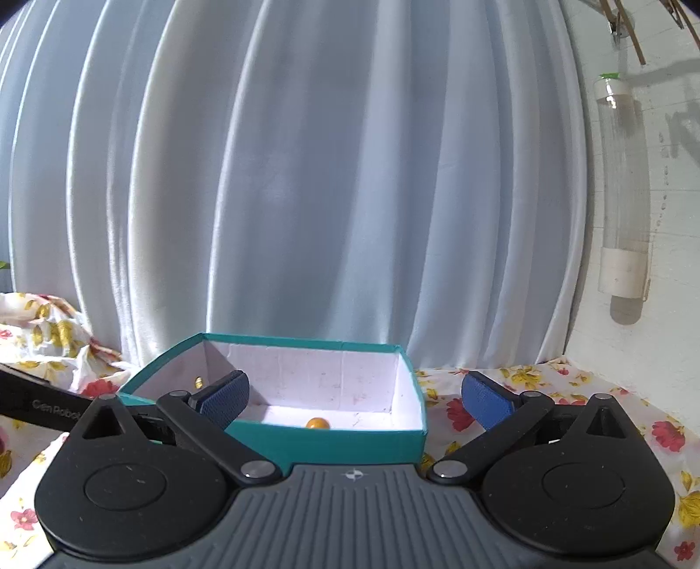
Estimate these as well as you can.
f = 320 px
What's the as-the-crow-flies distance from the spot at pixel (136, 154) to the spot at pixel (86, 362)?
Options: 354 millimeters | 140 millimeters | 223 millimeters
354 millimeters

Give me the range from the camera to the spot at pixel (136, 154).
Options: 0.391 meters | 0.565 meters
0.391 meters

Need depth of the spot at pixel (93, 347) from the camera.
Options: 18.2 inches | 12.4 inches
18.2 inches

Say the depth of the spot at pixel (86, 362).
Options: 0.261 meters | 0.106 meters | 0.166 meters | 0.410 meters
0.410 meters

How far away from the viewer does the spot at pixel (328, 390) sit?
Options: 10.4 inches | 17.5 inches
17.5 inches

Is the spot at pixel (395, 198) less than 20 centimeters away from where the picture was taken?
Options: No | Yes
No

